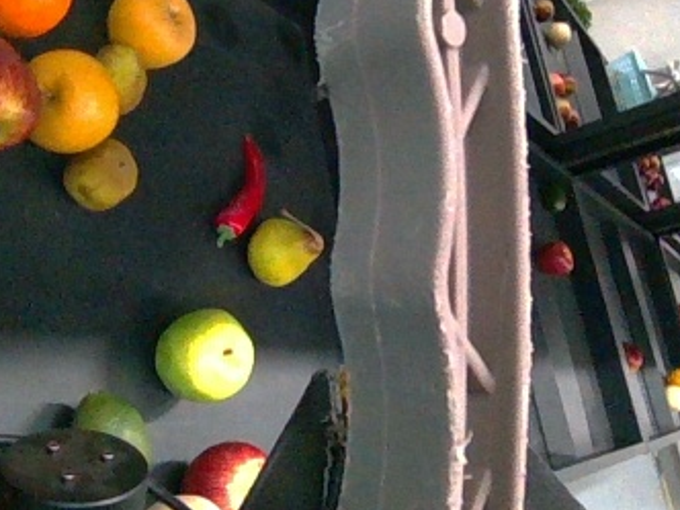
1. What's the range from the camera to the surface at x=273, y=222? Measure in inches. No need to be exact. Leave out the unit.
33
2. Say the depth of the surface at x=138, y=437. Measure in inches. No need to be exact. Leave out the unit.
24
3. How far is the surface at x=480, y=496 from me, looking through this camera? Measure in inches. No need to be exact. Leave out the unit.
3
